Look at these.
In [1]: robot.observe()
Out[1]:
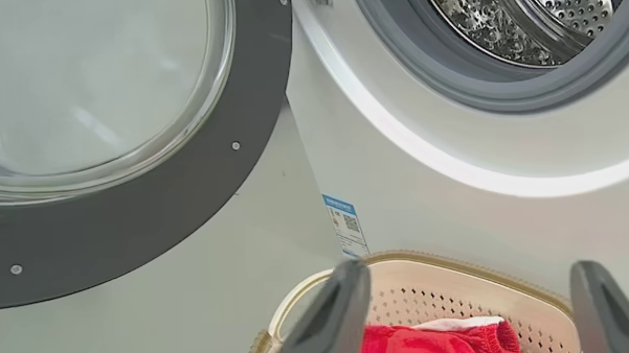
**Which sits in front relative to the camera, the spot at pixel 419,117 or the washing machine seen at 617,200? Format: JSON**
{"answer": "washing machine seen at 617,200"}

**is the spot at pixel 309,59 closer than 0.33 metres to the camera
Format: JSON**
{"answer": false}

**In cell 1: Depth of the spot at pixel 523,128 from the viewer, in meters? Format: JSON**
{"answer_m": 0.451}

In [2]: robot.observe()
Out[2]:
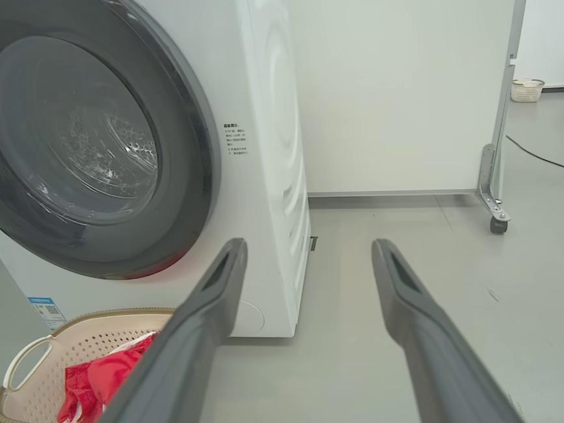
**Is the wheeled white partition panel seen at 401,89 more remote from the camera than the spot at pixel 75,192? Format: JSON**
{"answer": true}

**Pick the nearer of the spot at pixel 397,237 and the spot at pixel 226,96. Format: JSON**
{"answer": "spot at pixel 226,96"}

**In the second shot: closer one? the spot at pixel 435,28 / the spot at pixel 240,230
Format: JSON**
{"answer": "spot at pixel 240,230"}

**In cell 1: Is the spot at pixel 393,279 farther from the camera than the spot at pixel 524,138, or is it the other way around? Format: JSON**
{"answer": "spot at pixel 393,279"}

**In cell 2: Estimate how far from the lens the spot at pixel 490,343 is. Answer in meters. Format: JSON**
{"answer_m": 0.584}

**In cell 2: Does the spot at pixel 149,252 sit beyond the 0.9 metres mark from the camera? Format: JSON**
{"answer": false}

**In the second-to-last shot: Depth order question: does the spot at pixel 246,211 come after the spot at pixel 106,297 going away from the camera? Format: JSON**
{"answer": true}

